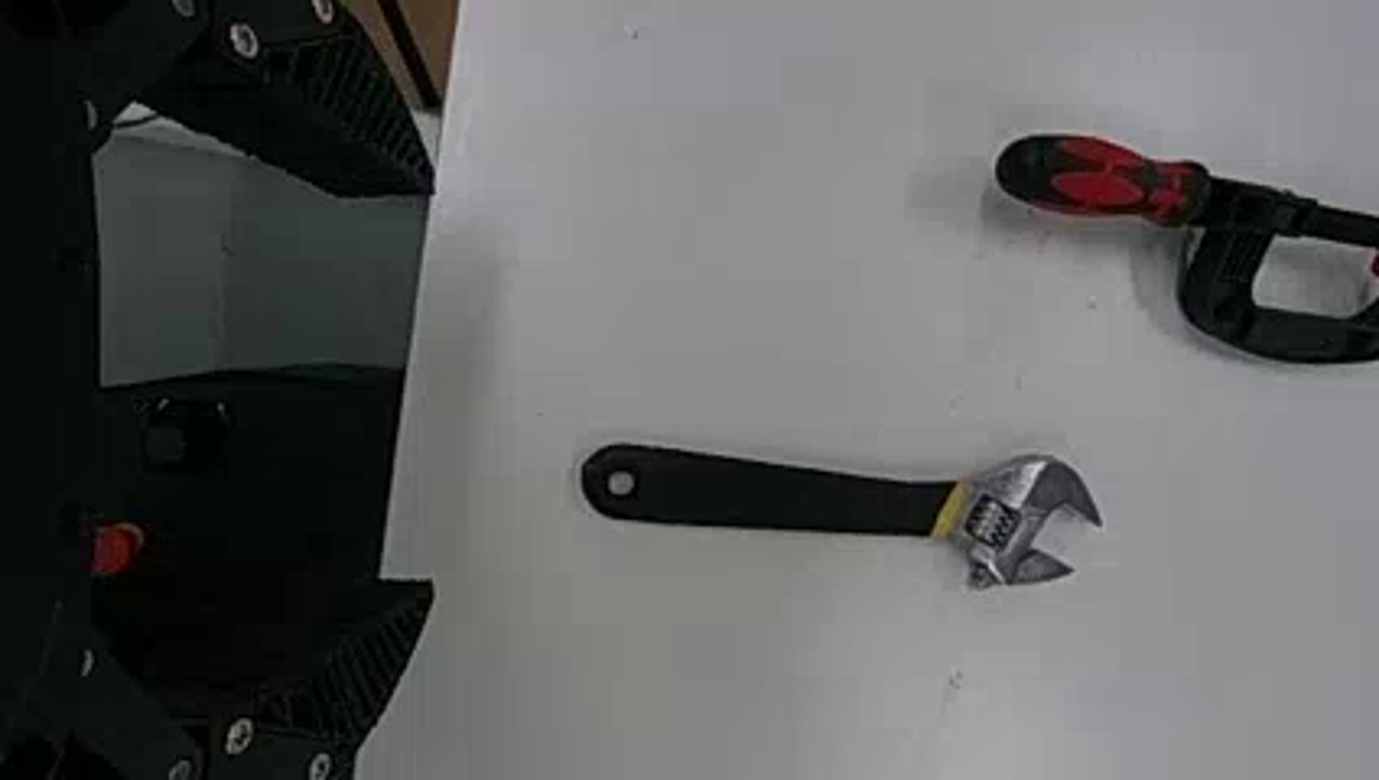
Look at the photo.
Q: Is the breadth of the red handle at 1074,173 smaller than 4 cm? Write 1 for yes and 0 for no.
A: 1
Q: The red handle at 1074,173 — depth in cm? A rough figure will do.
A: About 23 cm.
